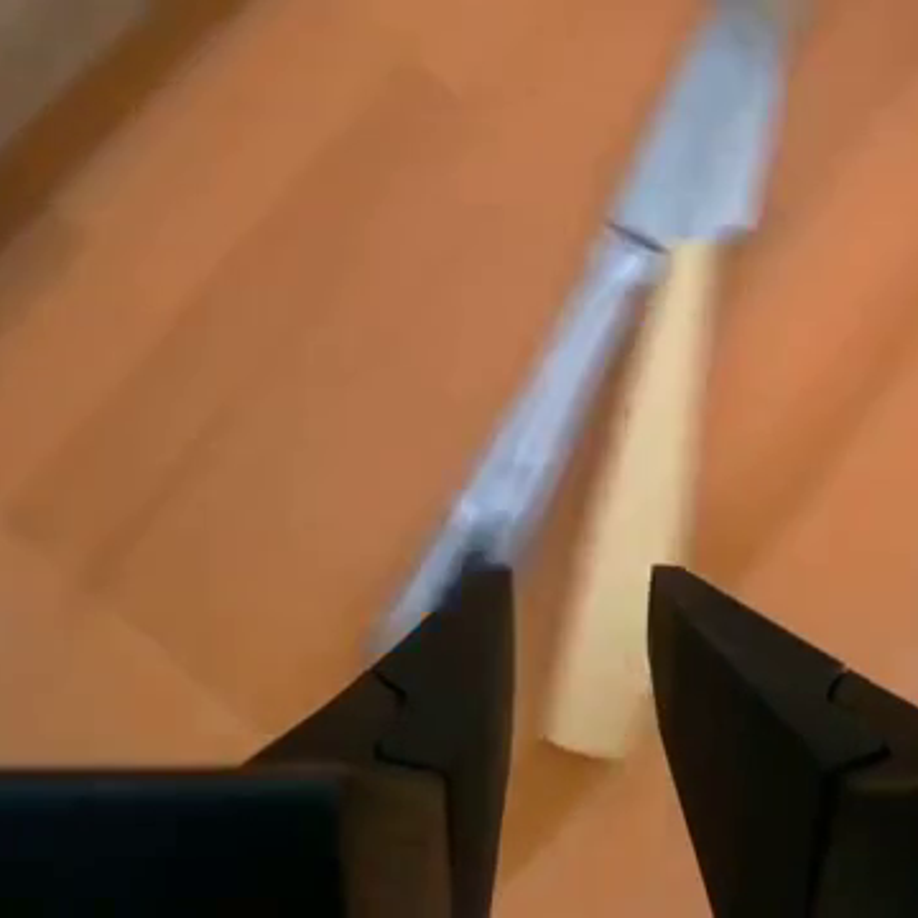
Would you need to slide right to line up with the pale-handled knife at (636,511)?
Yes.
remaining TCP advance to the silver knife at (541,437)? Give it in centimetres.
Roughly 6.3 cm ahead of the tips.
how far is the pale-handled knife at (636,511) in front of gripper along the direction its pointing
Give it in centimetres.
6.0 cm from the fingertips.
